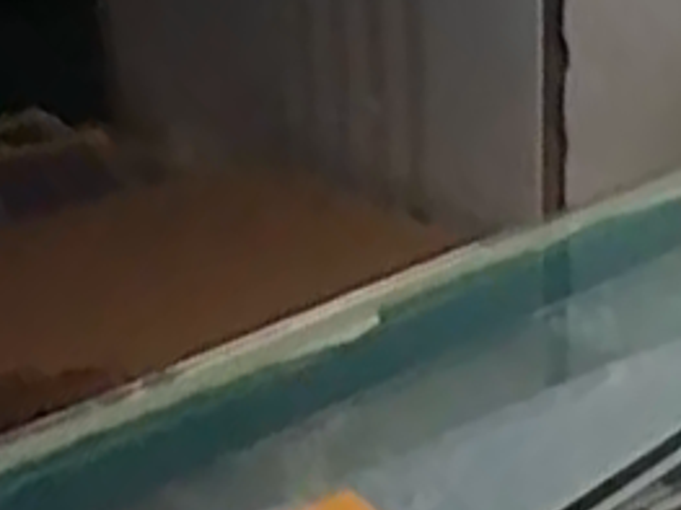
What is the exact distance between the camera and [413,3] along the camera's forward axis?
1.236m

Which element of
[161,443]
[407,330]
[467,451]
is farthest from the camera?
[407,330]

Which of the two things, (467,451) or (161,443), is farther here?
(161,443)

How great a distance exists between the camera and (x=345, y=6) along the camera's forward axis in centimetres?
128.1

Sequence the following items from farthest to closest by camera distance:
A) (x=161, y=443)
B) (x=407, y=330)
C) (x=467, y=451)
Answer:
(x=407, y=330) > (x=161, y=443) > (x=467, y=451)

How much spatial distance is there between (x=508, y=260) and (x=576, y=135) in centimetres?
41.1

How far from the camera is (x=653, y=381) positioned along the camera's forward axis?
0.547 m

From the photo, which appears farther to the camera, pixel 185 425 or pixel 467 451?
pixel 185 425

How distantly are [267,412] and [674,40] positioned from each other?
47.8cm

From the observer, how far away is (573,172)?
3.483 feet

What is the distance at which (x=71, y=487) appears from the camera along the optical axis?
55.0 centimetres

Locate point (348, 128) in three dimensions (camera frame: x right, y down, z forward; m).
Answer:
(0.007, -0.105, 1.309)

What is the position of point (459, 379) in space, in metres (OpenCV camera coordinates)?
(0.052, 0.054, 0.687)

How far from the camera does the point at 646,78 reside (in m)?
1.003

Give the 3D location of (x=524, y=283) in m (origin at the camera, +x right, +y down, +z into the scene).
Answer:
(0.079, 0.012, 0.676)

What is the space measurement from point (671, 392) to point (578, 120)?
53.2 centimetres

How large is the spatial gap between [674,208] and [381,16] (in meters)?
0.575

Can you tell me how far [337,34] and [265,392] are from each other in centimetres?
73.2

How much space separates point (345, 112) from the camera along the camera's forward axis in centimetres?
130.7

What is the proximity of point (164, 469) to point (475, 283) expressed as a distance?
15.2 cm

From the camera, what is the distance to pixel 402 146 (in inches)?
50.49

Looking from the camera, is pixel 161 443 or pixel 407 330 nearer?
pixel 161 443

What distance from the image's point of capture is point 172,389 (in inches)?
22.68
